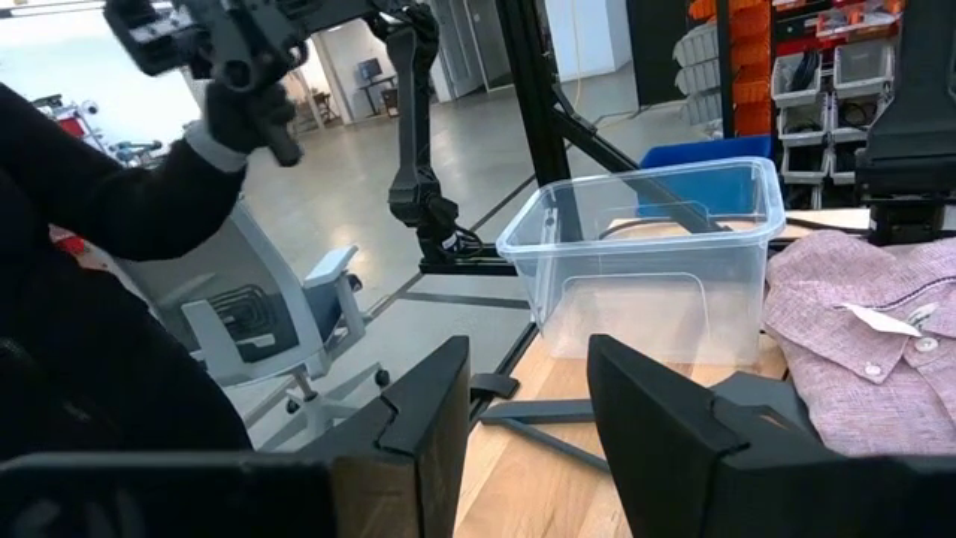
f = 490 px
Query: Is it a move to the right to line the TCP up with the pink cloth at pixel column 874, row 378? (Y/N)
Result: Y
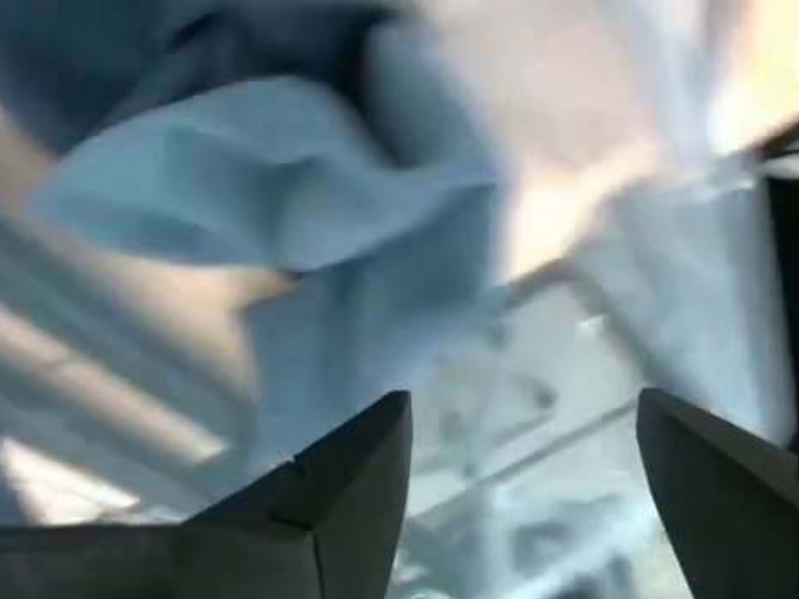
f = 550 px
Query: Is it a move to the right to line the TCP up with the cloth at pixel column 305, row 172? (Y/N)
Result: N
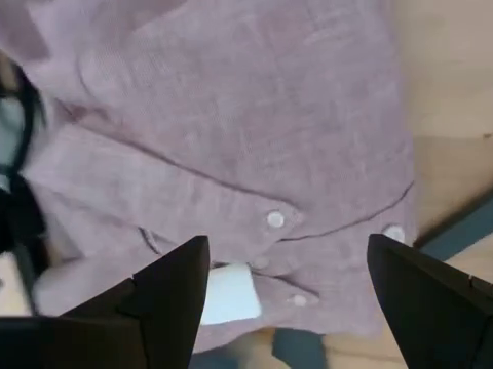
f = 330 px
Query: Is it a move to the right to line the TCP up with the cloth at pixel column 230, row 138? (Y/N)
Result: N
